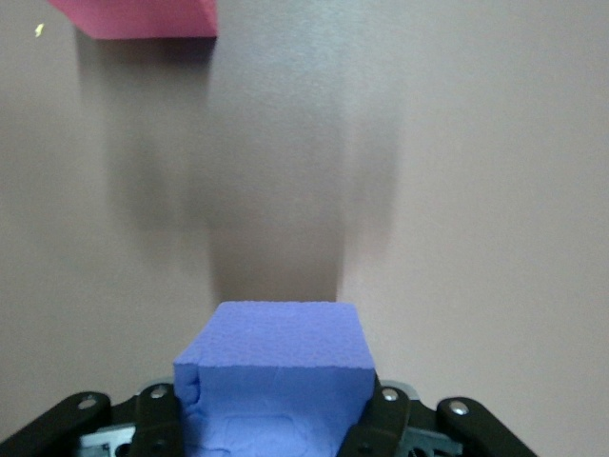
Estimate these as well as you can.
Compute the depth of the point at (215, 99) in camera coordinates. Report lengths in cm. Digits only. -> 18.2
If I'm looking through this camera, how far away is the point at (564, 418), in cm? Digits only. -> 21.9
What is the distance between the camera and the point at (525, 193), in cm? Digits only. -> 19.7
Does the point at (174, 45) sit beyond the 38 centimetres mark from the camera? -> no
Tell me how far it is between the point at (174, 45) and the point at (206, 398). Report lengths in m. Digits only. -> 0.160
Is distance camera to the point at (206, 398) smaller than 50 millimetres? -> no
